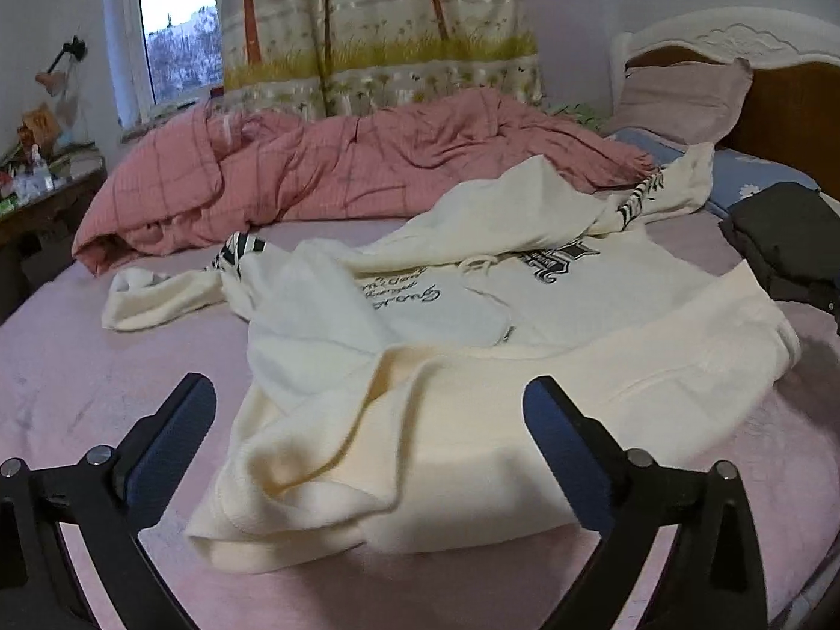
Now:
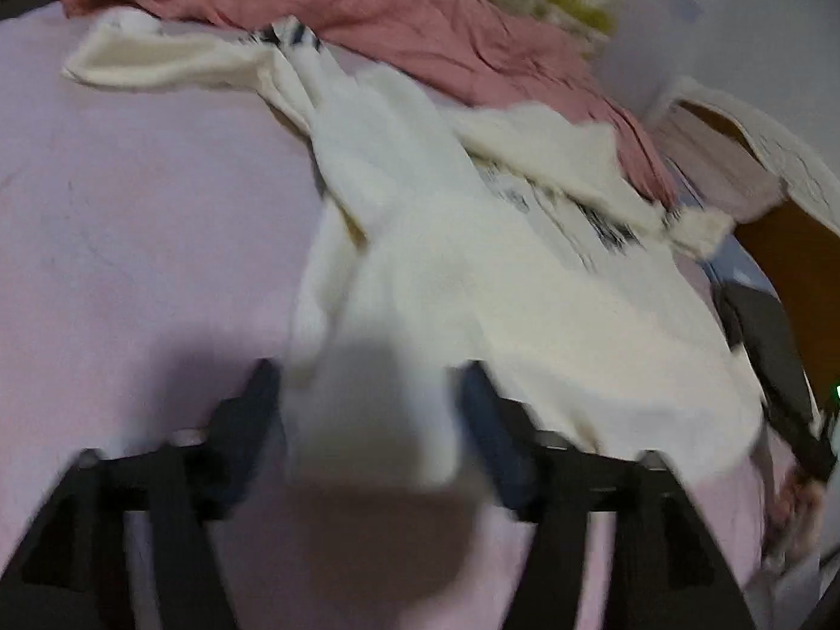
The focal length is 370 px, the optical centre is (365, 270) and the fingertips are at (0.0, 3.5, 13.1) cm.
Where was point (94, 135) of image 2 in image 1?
[132, 367]
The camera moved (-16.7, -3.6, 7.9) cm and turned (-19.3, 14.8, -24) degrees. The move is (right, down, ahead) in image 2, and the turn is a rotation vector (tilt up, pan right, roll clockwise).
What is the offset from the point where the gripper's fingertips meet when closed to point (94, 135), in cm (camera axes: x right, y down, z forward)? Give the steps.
Same point in image 1: (132, 367)
Lens distortion: too large to triangulate
Estimated depth ≈ 20.3 cm
Right of the camera ≈ -19.9 cm
Down from the camera ≈ -9.9 cm
From the fingertips = (right, down, depth) - fingertips = (-19.9, -9.9, 20.3) - (0.0, 3.5, 13.1) = (-19.9, -13.4, 7.2) cm
Would closing now pinch that exact spot? no
